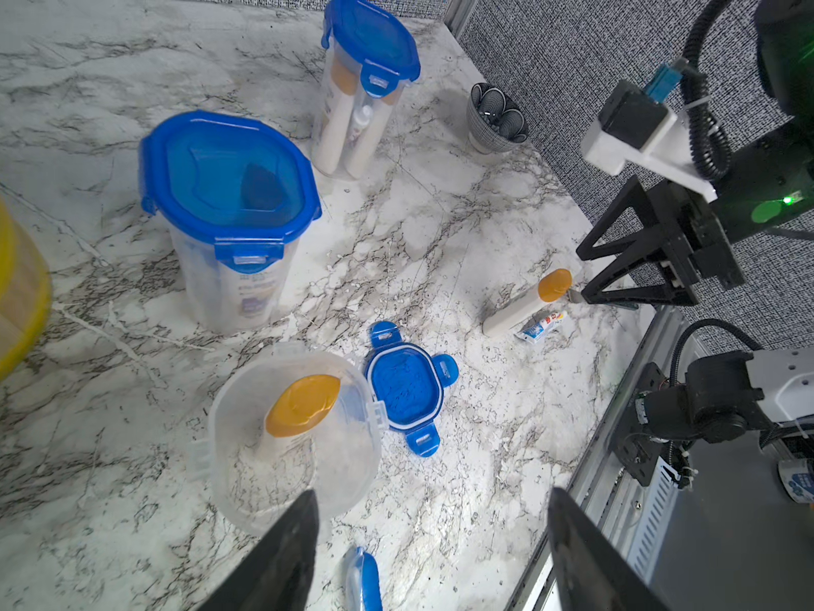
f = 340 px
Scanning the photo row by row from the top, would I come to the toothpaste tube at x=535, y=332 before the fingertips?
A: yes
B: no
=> A
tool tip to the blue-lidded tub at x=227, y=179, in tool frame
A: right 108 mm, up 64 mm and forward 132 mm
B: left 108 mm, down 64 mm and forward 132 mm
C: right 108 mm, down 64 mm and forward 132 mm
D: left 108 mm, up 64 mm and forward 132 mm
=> D
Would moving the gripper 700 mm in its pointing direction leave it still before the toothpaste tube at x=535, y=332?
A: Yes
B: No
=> B
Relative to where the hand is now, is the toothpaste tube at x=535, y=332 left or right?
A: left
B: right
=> B
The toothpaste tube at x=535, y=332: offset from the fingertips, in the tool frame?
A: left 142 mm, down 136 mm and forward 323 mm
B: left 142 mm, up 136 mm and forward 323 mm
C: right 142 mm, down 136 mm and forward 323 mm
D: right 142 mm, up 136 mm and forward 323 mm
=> C
